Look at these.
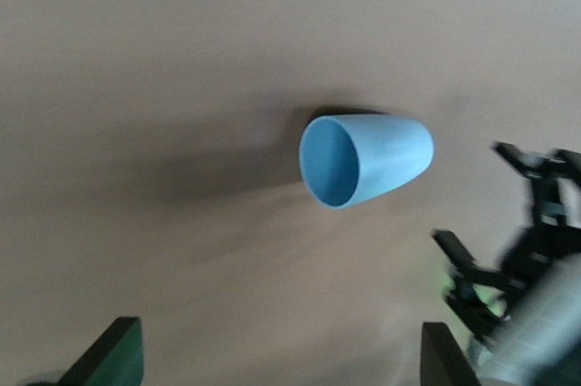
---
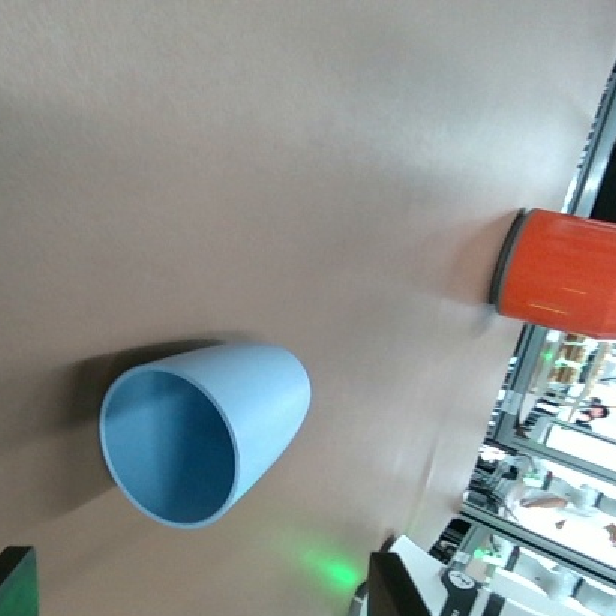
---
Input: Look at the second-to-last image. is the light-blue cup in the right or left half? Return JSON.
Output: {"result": "right"}
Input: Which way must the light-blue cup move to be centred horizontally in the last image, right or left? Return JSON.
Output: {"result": "right"}
